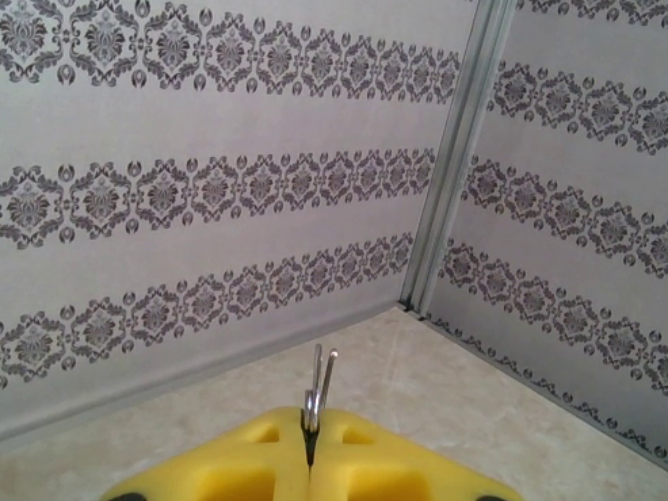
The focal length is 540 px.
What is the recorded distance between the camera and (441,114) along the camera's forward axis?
76.6 cm

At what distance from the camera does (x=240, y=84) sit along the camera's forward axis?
512 millimetres

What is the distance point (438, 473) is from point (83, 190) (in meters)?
0.442

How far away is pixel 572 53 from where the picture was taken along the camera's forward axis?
676 millimetres

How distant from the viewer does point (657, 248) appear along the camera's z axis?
2.116 ft

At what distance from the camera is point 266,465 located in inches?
2.84

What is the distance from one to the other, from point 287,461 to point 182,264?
498 mm

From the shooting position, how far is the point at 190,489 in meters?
0.066

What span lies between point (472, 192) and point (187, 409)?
0.509m

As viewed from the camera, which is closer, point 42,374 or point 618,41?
point 42,374

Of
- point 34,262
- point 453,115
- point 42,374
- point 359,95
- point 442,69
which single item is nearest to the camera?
point 34,262

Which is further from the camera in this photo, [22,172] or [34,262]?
[34,262]

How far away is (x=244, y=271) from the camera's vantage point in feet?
2.020

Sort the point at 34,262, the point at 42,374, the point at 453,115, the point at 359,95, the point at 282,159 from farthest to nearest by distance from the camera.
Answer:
the point at 453,115, the point at 359,95, the point at 282,159, the point at 42,374, the point at 34,262

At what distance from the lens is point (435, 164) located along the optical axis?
0.805 meters

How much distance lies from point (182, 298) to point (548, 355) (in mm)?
510

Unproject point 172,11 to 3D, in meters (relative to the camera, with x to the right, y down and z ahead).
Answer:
(-0.135, -0.200, 0.436)

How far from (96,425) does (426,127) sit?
554 millimetres

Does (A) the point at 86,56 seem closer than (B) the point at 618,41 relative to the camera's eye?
Yes

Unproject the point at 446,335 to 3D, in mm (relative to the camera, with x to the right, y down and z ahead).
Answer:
(176, 133, 848)

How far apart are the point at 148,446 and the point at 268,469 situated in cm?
46.1

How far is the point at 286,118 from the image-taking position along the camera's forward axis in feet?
1.870

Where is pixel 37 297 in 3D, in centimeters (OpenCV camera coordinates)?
(-25.7, 4.1, 44.8)
